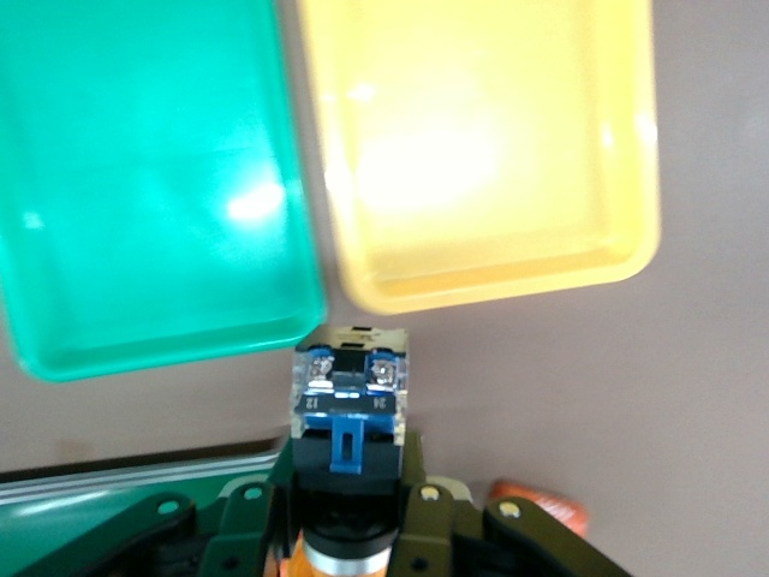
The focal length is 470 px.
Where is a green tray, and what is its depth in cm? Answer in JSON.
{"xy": [156, 237], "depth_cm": 39.0}
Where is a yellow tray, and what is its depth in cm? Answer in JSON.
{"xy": [489, 125], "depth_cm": 39.2}
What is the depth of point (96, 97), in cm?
37.2
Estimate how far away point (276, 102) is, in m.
0.36
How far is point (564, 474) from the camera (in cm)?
44.5
